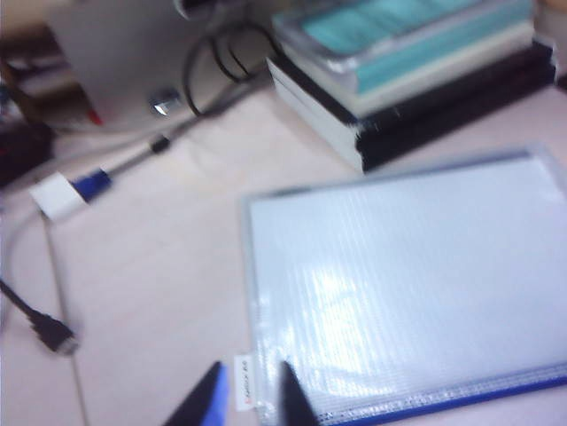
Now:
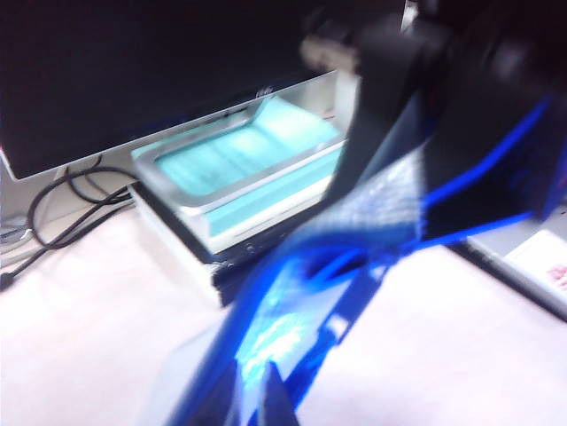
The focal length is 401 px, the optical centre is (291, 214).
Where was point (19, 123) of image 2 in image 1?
out of view
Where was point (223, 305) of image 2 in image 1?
[364, 171]
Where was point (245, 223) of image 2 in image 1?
[393, 85]
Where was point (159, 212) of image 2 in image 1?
[300, 81]
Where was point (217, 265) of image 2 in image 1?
[363, 126]
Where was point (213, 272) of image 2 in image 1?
[358, 135]
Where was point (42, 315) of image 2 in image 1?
[196, 172]
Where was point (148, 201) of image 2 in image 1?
[287, 71]
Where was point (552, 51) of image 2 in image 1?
out of view
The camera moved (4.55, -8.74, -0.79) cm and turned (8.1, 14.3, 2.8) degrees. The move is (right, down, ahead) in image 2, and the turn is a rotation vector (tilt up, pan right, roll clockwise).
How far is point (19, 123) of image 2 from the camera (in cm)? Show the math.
In image 1: out of view, so can't triangulate
Estimated depth ≈ 31.7 cm
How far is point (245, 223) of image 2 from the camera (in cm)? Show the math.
In image 1: (393, 85)
Lens distortion: small
Without the rotation = (393, 85) rotated by (-8.1, -14.3, -2.8) degrees = (284, 146)
Disparity in y = 146 - 223 = -77 px
Pixels from centre = 146 - 214 = -68 px
Depth = (focal length · move down - pixels from centre · move ahead) / disparity = (401 · (-8.74) - (-68) · (-0.79)) / (-77) = (-3504.74 - 53.72) / (-77) = -3558.46 / (-77) = 46.2 cm
